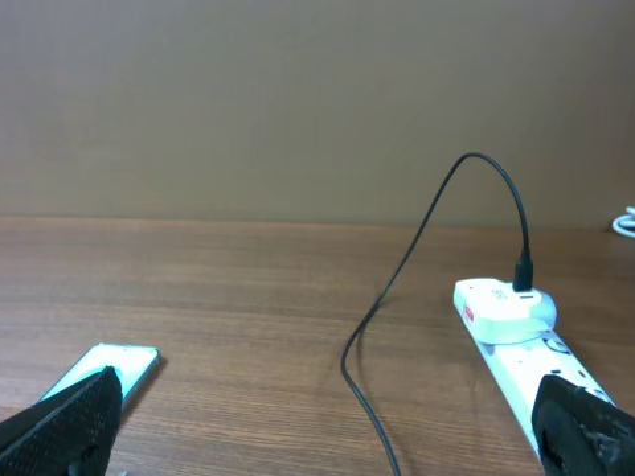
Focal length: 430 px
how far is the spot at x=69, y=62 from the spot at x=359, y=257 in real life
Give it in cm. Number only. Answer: 48.6
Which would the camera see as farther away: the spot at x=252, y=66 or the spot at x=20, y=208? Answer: spot at x=20, y=208
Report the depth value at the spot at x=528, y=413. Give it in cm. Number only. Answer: 29.4
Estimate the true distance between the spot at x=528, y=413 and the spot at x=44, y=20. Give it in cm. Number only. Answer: 72.2
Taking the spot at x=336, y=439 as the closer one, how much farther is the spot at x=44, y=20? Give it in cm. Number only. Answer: 27.9
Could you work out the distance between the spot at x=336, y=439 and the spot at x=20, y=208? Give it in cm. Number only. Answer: 68.6
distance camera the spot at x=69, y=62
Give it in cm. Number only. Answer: 60.3
